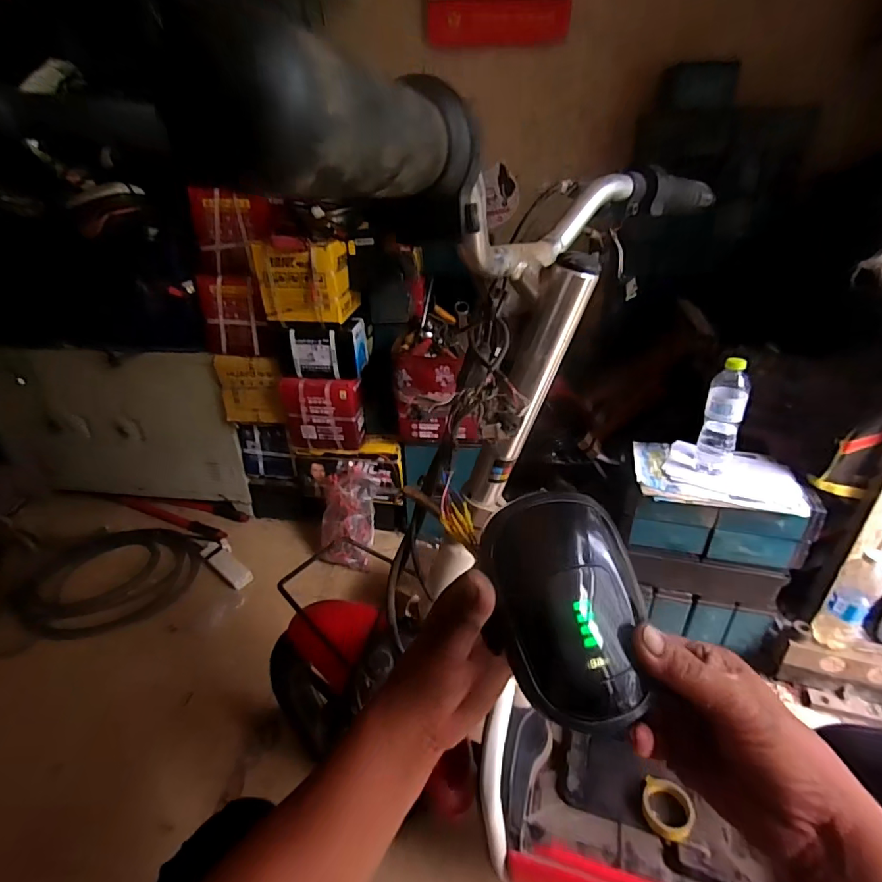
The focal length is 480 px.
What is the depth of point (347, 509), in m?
1.330
